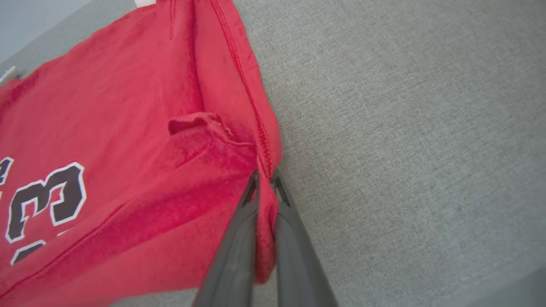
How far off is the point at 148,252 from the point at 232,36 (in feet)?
0.510

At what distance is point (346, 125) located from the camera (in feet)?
0.407

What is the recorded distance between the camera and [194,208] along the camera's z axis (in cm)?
12.5

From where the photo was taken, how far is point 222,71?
141mm

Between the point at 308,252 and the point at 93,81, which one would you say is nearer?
the point at 308,252

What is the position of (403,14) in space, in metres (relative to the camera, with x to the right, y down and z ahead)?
(0.090, -0.108, 0.141)

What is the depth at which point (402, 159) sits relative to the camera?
11.3cm

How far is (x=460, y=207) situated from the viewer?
10.2cm

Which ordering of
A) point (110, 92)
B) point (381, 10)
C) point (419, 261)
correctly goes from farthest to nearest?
point (110, 92), point (381, 10), point (419, 261)

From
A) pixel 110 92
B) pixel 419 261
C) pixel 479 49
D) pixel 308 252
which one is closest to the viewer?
pixel 308 252

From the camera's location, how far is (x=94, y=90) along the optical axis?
0.172m

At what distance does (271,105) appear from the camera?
137 millimetres

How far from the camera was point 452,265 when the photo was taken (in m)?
0.097

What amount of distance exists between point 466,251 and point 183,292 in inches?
6.00

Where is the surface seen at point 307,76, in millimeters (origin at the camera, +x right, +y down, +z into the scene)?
(22, -61, 138)

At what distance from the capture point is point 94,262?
0.131 metres

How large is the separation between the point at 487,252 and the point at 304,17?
183 mm

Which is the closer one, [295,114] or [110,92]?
[295,114]

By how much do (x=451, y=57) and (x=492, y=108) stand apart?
0.039 m

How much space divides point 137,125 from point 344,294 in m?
0.170

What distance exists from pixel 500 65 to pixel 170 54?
0.708ft

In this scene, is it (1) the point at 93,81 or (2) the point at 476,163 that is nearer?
(2) the point at 476,163

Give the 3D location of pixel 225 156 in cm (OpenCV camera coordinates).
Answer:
(-2.8, -0.8, 12.4)
